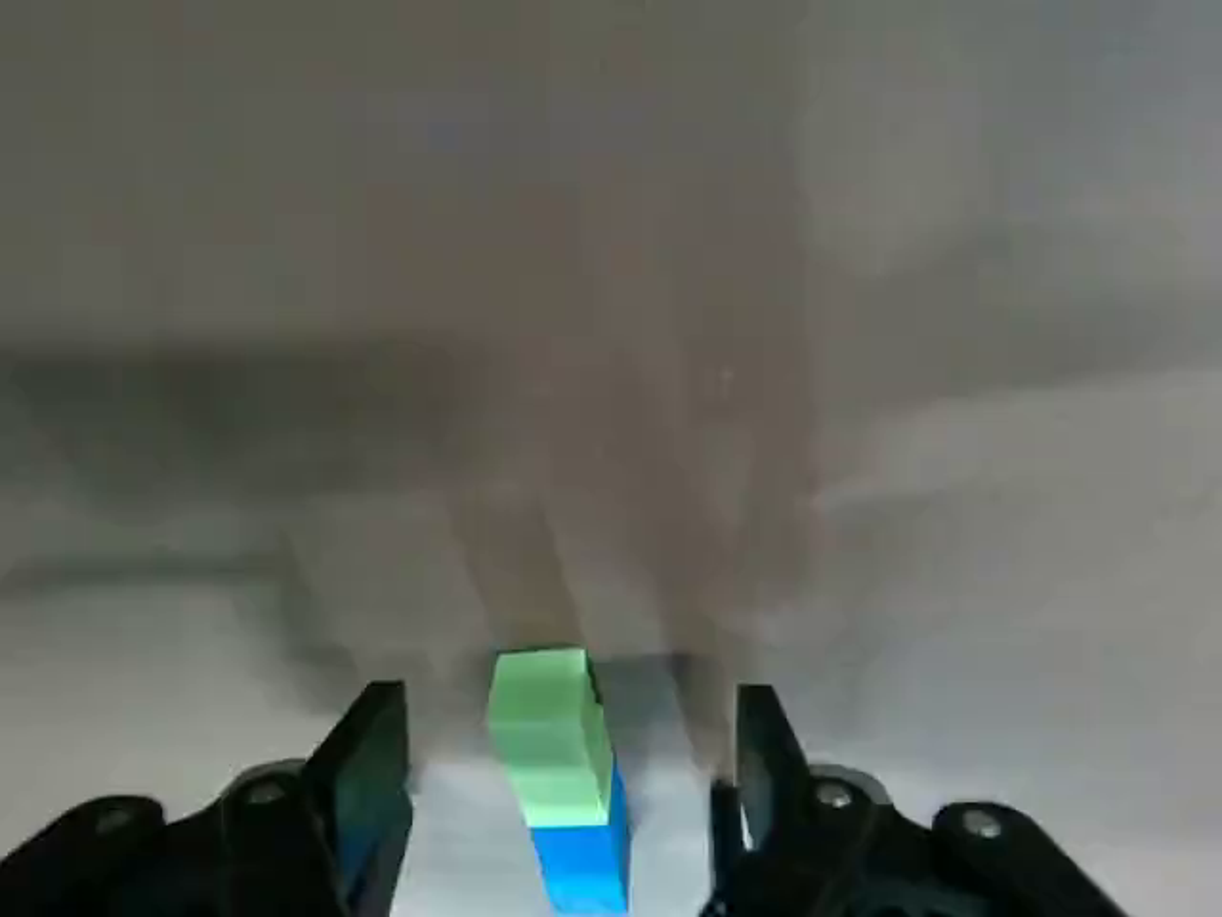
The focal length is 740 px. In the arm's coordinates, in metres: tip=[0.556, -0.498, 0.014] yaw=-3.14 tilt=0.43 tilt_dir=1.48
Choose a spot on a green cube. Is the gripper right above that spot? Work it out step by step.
Green cube: at (547, 738)
Where the gripper would land: (575, 709)
Error right in the picture: about -0.004 m
Error up in the picture: about 0.002 m
Picture right, in the arm's axes = (cos(yaw), sin(yaw)) = (cos(-3.14), sin(-3.14)) = (-1.000, -0.002)
Picture up, in the arm's axes = (-sin(yaw), cos(yaw)) = (0.002, -1.000)
Move = error right * picture right + error up * picture up = -0.004 * (-1.000, -0.002) + 0.002 * (0.002, -1.000) = (0.004, -0.002) m
Goal = tip + move = (0.556, -0.498) + (0.004, -0.002) = (0.560, -0.500) m
Distance to move = sqrt(0.004^2 + (-0.002)^2) = 0.004 m
Lined up (within 0.02 m)? 0.004 < 0.02, so yes
